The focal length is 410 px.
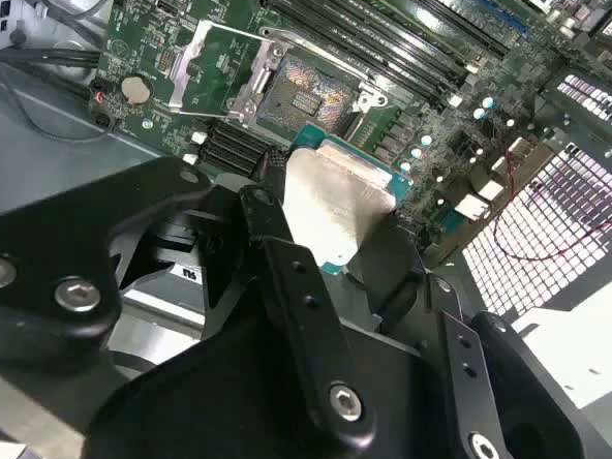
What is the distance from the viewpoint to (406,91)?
29.3 centimetres

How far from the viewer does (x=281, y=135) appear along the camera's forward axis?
1.030 ft

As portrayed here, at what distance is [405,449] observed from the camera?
67 mm

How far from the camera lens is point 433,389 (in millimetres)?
80

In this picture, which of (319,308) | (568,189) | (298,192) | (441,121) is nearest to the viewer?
(319,308)

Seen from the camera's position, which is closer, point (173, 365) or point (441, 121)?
point (173, 365)

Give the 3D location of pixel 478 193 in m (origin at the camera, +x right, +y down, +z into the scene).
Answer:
(0.133, -0.028, 0.315)

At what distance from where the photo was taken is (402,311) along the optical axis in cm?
11.4

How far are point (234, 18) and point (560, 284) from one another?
263mm

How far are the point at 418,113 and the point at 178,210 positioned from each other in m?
0.250

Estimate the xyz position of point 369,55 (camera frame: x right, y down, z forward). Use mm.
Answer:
(44, -119, 278)

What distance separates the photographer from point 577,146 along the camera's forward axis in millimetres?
268

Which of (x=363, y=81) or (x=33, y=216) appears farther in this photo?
(x=363, y=81)

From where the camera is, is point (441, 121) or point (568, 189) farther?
point (441, 121)

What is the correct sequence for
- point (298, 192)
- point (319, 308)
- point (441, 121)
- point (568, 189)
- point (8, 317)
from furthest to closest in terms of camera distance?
point (441, 121) > point (568, 189) > point (298, 192) > point (319, 308) > point (8, 317)

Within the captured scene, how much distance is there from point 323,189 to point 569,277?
7.05 inches

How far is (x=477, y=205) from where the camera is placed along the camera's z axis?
1.036ft

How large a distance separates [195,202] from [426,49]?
0.235 m

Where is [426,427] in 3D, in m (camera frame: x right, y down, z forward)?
(0.021, 0.035, 0.072)

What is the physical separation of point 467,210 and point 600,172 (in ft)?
0.302

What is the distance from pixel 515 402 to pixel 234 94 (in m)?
0.265

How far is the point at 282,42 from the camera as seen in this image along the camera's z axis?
10.70 inches

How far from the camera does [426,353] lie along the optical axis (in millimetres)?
91
